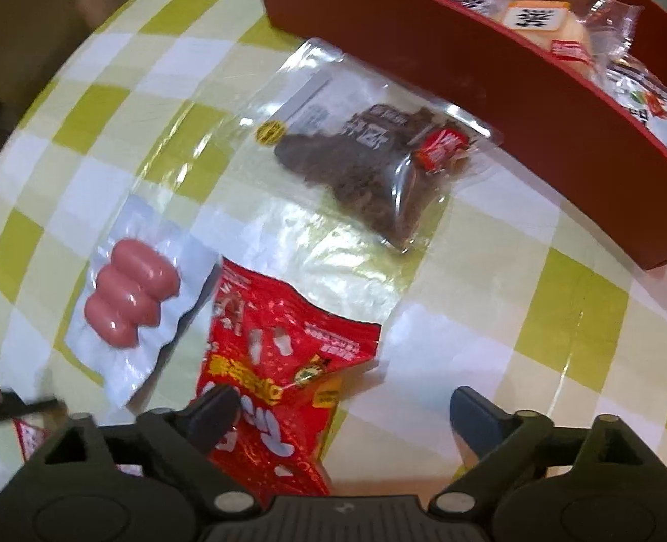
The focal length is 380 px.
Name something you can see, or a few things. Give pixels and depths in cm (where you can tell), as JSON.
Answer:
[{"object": "green-and-white checked tablecloth", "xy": [569, 357], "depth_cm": 14.7}, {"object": "red snack bag", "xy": [280, 367], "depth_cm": 13.6}, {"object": "red box", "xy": [569, 119], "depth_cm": 12.8}, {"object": "dark chair", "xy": [2, 53]}]

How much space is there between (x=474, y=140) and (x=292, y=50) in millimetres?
123

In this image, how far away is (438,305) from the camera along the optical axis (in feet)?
0.52

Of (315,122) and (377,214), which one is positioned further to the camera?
(315,122)

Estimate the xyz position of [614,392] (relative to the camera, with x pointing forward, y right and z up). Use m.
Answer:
(0.139, 0.137, -0.056)

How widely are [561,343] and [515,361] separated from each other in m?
0.03

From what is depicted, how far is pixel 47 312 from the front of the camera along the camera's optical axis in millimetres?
176

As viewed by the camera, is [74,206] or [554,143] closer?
[554,143]

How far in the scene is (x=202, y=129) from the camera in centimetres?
19.5

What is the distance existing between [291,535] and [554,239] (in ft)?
0.57

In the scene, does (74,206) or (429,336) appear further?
(74,206)

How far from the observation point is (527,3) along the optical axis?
144mm

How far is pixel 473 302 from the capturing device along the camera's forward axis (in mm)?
158

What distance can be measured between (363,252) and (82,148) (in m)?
0.20

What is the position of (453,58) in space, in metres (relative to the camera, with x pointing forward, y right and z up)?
(0.149, 0.054, 0.100)

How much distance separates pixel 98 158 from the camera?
199mm

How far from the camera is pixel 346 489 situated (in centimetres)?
14.1

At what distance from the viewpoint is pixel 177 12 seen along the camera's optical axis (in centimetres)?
23.6
